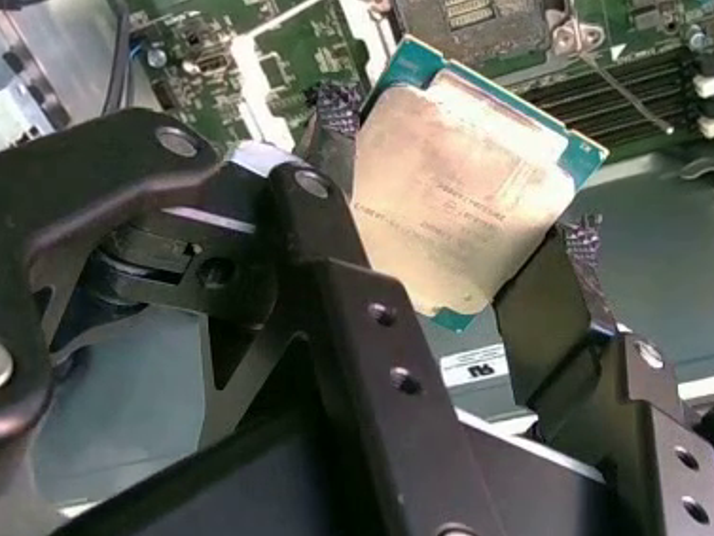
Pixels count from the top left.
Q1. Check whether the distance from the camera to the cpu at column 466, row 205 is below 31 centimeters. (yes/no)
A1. yes

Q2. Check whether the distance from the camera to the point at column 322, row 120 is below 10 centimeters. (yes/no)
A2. no

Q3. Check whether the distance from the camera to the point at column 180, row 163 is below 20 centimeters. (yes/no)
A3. yes

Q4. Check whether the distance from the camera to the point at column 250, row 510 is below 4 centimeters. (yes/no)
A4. no

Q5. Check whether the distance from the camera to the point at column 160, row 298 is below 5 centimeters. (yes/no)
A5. no

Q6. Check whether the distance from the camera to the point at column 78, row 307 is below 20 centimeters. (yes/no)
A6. yes

